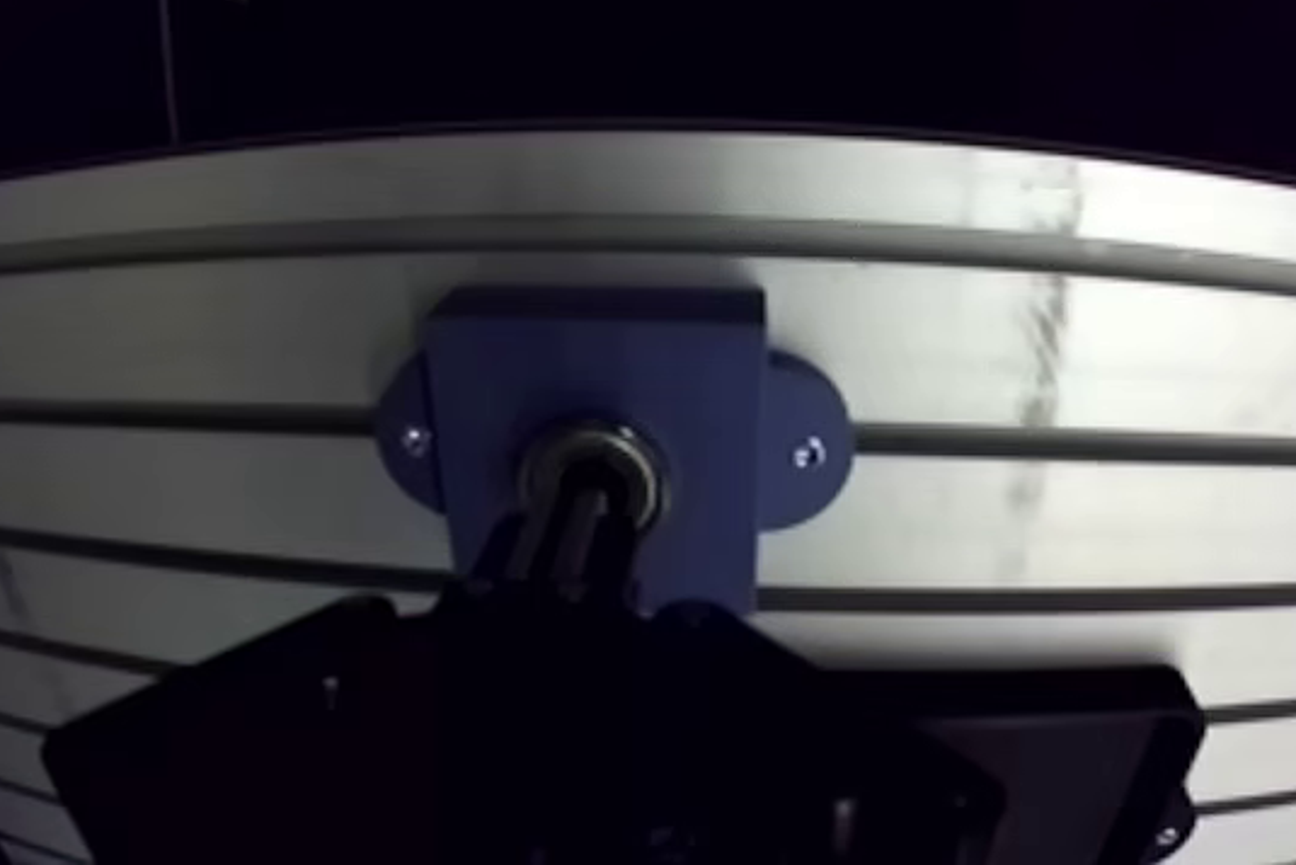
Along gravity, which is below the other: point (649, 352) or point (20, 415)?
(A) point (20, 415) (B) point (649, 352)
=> A
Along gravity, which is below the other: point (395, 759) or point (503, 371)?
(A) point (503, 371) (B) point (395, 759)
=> A
